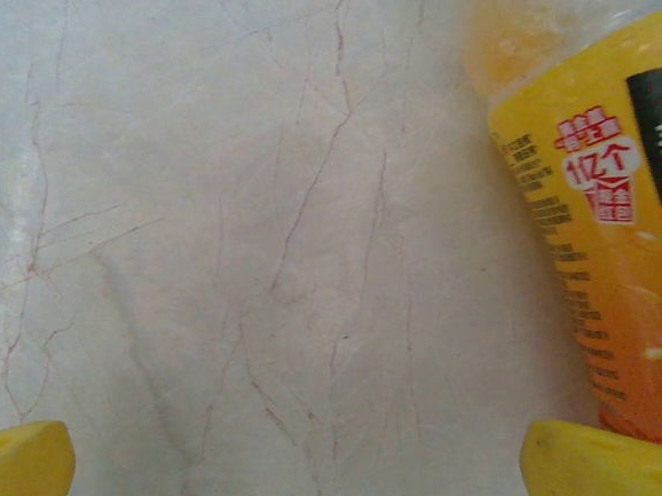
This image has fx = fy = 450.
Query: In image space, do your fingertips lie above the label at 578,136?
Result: no
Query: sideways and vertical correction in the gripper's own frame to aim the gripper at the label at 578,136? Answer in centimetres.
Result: 6.4 centimetres right, then 5.6 centimetres up
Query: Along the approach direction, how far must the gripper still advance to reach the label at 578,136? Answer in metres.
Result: around 0.037 metres
